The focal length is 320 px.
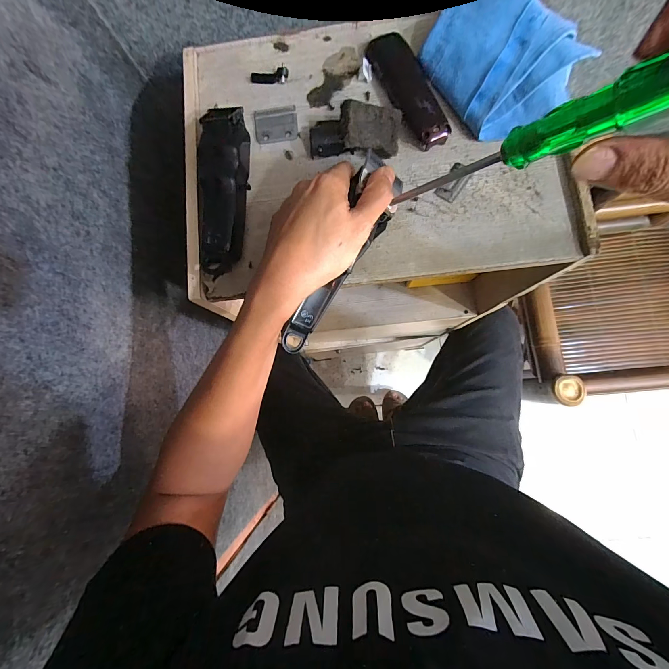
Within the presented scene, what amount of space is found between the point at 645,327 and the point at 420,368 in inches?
24.59

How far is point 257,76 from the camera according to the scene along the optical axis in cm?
35.1

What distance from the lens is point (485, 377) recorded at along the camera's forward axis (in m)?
0.62

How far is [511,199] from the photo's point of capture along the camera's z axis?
318 millimetres

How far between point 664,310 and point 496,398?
0.64 m

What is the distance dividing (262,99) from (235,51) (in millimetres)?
75

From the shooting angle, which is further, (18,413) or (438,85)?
(438,85)

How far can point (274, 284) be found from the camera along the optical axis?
24.4cm

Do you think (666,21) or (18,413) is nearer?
(666,21)

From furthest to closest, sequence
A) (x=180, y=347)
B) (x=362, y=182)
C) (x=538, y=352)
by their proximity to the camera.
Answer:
1. (x=538, y=352)
2. (x=180, y=347)
3. (x=362, y=182)

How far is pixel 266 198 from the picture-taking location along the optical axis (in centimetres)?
34.2

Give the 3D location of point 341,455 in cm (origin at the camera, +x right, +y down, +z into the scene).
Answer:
(1.2, 20.2, 53.0)

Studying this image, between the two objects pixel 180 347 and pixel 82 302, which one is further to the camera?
pixel 180 347

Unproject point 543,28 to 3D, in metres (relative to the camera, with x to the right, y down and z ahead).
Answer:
(0.188, -0.276, 0.286)

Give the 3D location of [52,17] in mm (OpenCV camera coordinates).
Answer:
(-317, -357, 358)

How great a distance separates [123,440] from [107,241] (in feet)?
0.82

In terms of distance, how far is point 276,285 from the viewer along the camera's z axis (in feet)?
0.80

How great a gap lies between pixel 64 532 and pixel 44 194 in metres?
0.34

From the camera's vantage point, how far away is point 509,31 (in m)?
0.29

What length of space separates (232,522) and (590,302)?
41.32 inches

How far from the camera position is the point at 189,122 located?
1.148ft

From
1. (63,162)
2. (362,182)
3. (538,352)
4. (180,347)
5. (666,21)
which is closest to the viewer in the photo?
(666,21)

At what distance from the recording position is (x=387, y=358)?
1202mm
